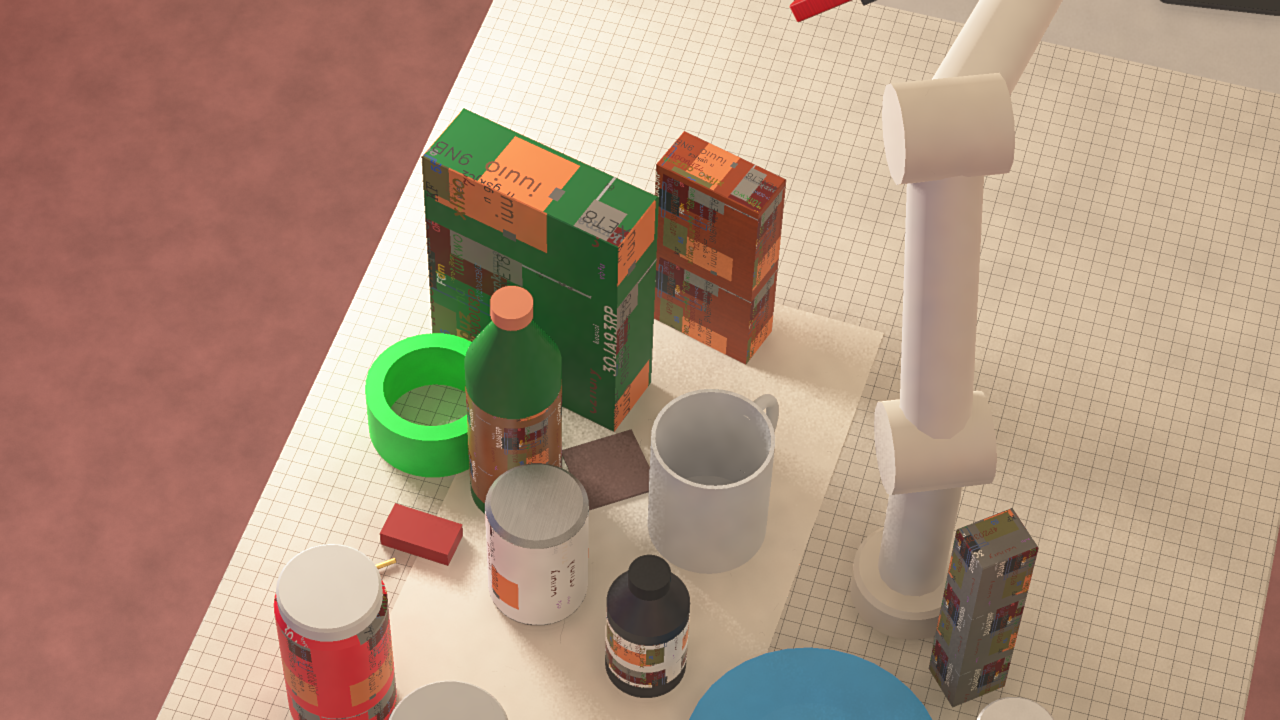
Input: From the can at column 537, row 543, how far is the mug at column 712, row 456 in m?
Output: 0.20
Input: What distance is the mug at column 712, row 456 from the camera at in m?
Output: 2.07
Input: Distance, pixel column 590, row 455 to the box at column 545, row 249 in m?
Output: 0.19
